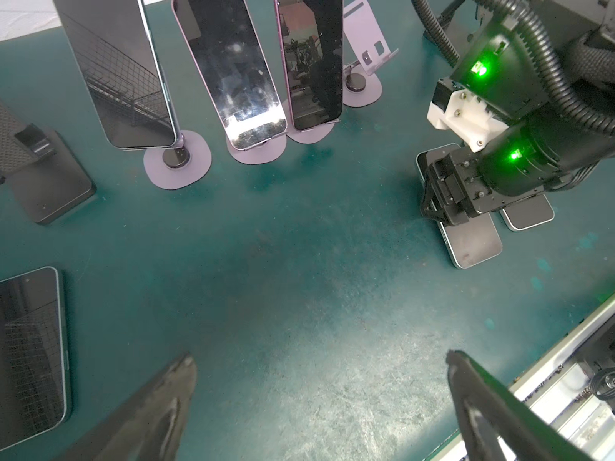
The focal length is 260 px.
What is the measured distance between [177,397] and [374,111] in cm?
40.6

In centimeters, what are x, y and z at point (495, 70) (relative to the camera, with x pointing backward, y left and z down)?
(-16.6, -12.7, -10.1)

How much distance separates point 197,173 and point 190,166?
0.049 feet

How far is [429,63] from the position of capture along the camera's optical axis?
16.92 inches

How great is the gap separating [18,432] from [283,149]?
0.376 meters

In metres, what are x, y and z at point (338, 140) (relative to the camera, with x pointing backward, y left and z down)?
(-0.374, -0.045, -0.125)

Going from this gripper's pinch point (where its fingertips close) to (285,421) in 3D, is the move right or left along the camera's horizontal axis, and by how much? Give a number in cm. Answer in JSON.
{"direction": "left", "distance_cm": 2.5}

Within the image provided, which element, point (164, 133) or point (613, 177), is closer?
point (164, 133)

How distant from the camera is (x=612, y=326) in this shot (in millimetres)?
295

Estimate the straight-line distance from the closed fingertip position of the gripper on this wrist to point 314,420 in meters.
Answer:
0.215

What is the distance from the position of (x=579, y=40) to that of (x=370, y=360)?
0.289 meters

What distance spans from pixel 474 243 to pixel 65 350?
0.470 metres

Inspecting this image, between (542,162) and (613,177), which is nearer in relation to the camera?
(542,162)

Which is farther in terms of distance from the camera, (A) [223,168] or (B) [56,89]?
(B) [56,89]

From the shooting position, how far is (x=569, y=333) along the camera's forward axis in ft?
0.981

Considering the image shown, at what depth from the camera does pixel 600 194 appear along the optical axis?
359 mm

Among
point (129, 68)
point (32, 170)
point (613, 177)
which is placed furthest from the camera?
point (613, 177)

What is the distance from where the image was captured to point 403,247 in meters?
0.326

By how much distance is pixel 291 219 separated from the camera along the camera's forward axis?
13.10 inches

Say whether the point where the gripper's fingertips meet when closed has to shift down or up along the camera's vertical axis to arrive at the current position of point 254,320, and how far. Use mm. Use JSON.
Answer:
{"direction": "down", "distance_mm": 45}

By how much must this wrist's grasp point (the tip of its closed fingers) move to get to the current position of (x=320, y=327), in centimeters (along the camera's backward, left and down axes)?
(-19.8, -1.1, 5.4)

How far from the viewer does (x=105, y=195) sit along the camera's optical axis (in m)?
0.334

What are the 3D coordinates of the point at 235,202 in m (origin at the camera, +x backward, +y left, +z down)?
(-0.338, 0.091, -0.034)

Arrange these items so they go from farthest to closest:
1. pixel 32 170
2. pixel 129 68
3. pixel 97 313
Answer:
pixel 32 170 > pixel 97 313 > pixel 129 68

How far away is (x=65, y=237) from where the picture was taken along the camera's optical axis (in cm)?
31.6

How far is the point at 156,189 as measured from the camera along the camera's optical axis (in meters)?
0.339

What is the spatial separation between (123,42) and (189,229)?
0.599 feet
